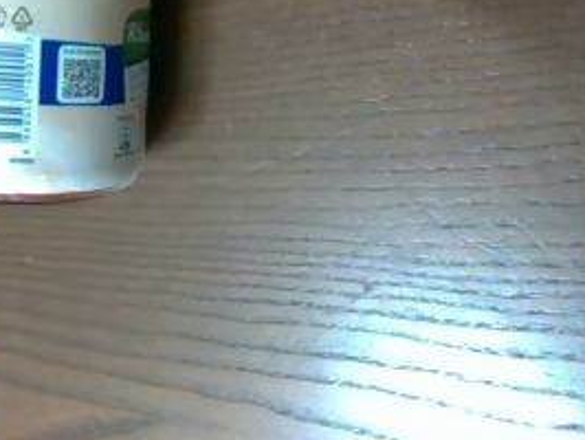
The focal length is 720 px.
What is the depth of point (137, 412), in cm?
25.3
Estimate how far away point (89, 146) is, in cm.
18.6
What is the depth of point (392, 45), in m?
0.205
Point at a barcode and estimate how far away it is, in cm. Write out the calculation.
Position in the image: (7, 58)
Endpoints: (7, 42), (7, 144)
Size in the image = 144 - 42 = 102 px
Real size ≈ 2.5 cm
Distance = focal length × real size / size in the image = 720 × 2.5 / 102 = 17.6 cm
